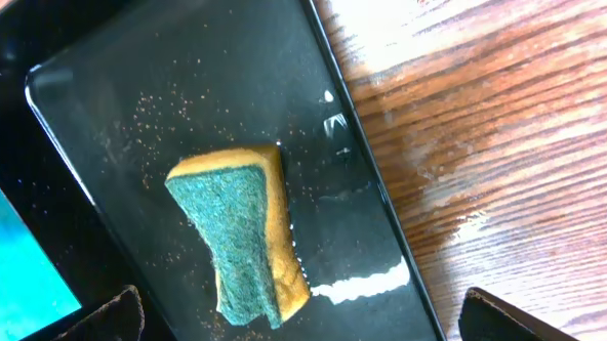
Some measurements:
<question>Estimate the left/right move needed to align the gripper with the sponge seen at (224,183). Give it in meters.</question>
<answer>left 0.035</answer>
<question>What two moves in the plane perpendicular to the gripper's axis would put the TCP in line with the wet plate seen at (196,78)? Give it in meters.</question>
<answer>left 0.053; up 0.050</answer>
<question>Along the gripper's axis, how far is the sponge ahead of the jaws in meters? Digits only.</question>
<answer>0.067</answer>
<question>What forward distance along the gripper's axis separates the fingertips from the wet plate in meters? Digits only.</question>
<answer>0.104</answer>
